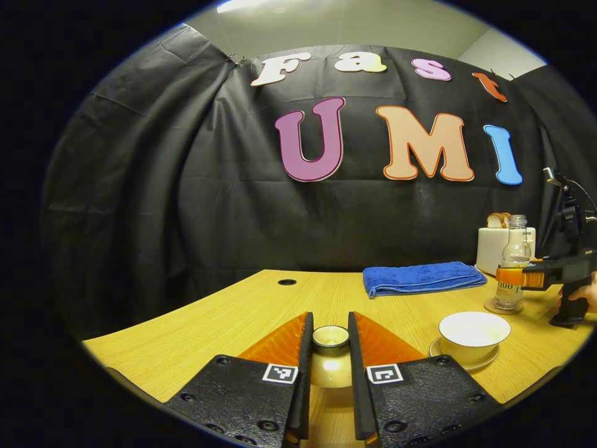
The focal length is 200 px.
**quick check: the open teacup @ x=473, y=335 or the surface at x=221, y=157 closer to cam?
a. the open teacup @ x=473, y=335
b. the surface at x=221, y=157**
a. the open teacup @ x=473, y=335

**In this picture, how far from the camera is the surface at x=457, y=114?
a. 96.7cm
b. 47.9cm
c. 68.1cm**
b. 47.9cm

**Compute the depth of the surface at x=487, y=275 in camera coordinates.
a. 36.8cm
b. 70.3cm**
a. 36.8cm

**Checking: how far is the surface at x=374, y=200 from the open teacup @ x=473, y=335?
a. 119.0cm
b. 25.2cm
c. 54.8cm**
c. 54.8cm

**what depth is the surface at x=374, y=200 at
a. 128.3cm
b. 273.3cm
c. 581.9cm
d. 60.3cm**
d. 60.3cm

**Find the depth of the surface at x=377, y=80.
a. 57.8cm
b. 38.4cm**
a. 57.8cm

